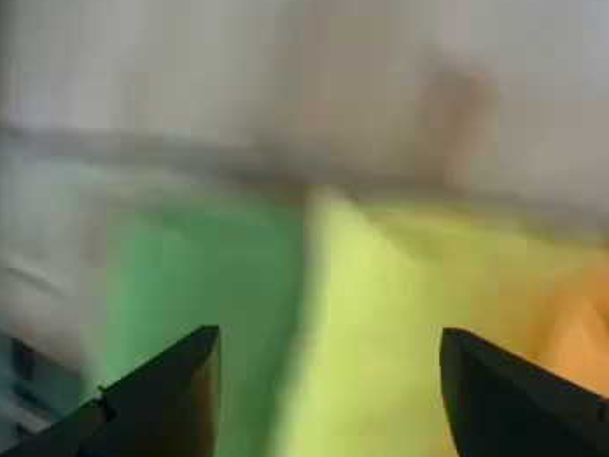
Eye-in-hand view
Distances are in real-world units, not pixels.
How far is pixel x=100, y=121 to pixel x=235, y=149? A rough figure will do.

around 0.07 metres

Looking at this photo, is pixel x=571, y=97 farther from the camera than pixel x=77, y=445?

yes

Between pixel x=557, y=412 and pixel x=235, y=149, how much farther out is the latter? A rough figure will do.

around 0.17 metres

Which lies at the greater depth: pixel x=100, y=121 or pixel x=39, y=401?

pixel x=39, y=401

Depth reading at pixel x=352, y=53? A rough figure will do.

around 0.21 metres

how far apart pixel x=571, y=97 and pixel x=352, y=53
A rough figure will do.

around 0.08 metres

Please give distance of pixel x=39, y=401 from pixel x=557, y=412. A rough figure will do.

around 0.31 metres

